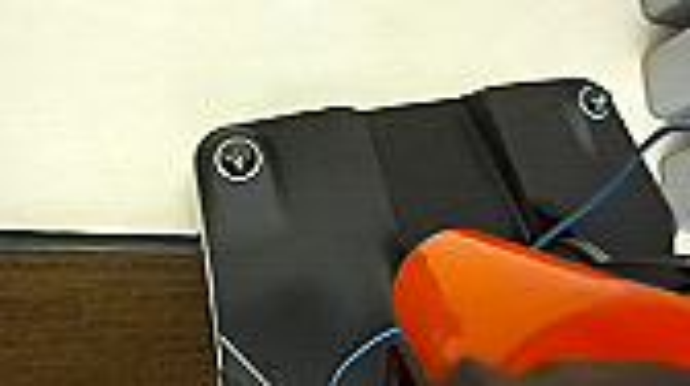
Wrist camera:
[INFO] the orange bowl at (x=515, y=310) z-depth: 12.1 centimetres
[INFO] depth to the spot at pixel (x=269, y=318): 39.5 centimetres
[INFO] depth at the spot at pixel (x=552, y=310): 11.5 centimetres
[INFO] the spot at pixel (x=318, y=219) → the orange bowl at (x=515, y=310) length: 32.9 centimetres
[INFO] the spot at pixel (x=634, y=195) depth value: 54.5 centimetres
